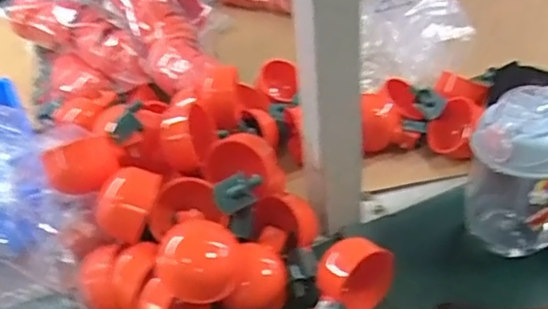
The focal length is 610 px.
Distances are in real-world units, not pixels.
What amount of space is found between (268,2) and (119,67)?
1.115 feet

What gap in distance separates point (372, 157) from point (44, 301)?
36.4 centimetres

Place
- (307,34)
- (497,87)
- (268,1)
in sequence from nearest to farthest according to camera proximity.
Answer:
(307,34)
(497,87)
(268,1)

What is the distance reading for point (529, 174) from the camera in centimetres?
47.4

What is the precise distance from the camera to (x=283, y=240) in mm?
540

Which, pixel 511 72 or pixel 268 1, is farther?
pixel 268 1

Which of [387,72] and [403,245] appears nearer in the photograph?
[403,245]

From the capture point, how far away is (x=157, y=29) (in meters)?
0.747

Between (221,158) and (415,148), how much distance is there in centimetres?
24.6

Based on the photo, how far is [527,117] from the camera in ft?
1.554

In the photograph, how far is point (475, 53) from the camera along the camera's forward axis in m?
0.733

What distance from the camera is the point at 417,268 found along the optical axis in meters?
0.552

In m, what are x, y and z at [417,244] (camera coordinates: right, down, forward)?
(0.133, 0.084, 0.559)

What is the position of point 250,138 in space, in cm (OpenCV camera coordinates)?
(-2.0, -1.4, 52.9)

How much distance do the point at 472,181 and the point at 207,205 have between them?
0.279m

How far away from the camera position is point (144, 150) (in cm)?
54.3

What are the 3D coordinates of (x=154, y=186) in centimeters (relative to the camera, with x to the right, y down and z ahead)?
(-10.3, 2.8, 52.6)

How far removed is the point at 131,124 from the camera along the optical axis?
0.535m

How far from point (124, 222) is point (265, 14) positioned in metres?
0.600

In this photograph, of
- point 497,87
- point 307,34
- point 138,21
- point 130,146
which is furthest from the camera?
point 138,21

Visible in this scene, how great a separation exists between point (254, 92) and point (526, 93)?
1.111ft

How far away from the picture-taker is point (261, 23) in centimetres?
101.2

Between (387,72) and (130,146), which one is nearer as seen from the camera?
(130,146)
